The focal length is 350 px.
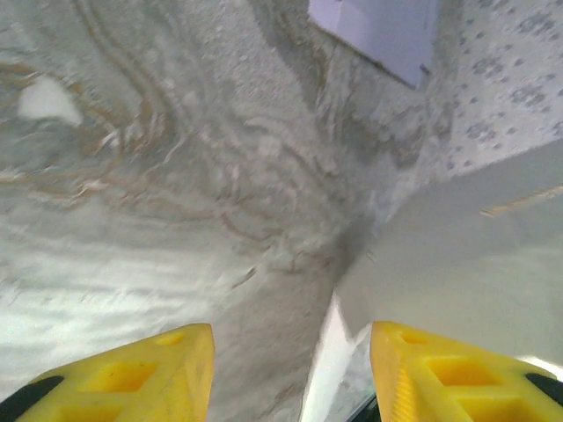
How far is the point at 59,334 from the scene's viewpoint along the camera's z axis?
15.0 cm

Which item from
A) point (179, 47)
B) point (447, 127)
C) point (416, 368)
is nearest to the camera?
point (416, 368)

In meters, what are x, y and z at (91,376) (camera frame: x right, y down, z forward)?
(-0.036, 0.031, 0.064)

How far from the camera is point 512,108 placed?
1.953 ft

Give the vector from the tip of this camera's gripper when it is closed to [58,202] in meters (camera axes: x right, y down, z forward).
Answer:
(-0.098, -0.039, 0.052)

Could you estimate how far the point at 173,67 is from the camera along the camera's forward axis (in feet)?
0.587

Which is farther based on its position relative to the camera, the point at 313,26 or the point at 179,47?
the point at 313,26

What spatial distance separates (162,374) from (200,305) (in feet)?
0.492

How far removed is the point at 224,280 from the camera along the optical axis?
0.222m

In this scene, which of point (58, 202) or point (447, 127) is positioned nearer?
point (58, 202)

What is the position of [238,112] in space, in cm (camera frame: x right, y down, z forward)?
(-2.9, -6.2, 21.6)

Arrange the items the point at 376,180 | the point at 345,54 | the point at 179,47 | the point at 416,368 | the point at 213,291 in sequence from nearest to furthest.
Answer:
the point at 416,368
the point at 179,47
the point at 213,291
the point at 345,54
the point at 376,180

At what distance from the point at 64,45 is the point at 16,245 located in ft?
0.274

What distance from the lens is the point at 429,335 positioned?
0.079m

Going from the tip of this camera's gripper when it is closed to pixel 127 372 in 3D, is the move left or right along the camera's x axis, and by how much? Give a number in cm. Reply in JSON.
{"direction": "left", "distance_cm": 3.4}

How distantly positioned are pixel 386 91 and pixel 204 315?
30.0 centimetres

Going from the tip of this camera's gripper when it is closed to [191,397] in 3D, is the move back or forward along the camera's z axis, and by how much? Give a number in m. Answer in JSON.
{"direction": "back", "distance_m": 0.018}

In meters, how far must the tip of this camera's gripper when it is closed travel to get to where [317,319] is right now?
0.232

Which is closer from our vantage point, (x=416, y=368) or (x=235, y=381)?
(x=416, y=368)

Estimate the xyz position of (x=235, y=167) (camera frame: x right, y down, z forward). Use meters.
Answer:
(-0.032, -0.028, 0.219)

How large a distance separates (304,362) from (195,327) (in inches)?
9.75

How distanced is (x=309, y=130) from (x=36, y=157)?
18.7 centimetres

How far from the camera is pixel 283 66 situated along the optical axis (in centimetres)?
24.3

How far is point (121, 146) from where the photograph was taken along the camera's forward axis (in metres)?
0.163

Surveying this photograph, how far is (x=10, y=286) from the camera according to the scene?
135 millimetres

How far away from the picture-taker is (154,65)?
17.1 cm

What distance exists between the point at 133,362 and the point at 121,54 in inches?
5.63
